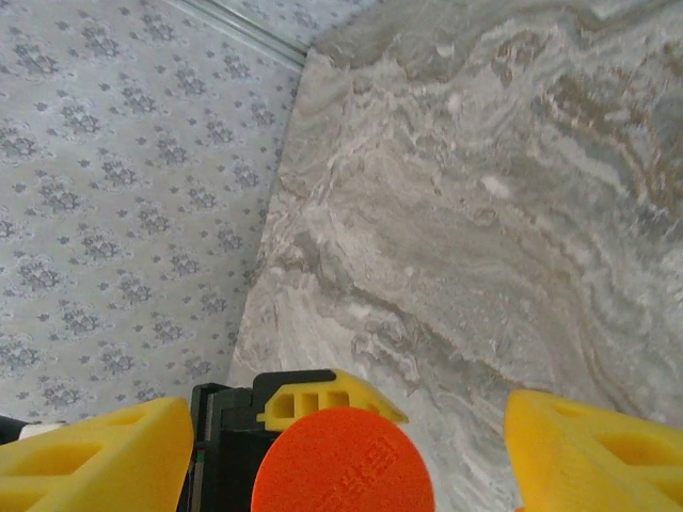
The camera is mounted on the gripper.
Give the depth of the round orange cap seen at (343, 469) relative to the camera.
It's roughly 11.5 centimetres from the lens.

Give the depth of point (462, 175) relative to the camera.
It's roughly 38.2 centimetres from the lens.

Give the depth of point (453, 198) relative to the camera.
It's roughly 38.4 centimetres from the lens.

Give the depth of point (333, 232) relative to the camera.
It's roughly 53.3 centimetres from the lens.

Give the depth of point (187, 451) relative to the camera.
It's roughly 9.3 centimetres from the lens.

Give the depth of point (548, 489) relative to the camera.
It's roughly 7.6 centimetres from the lens.

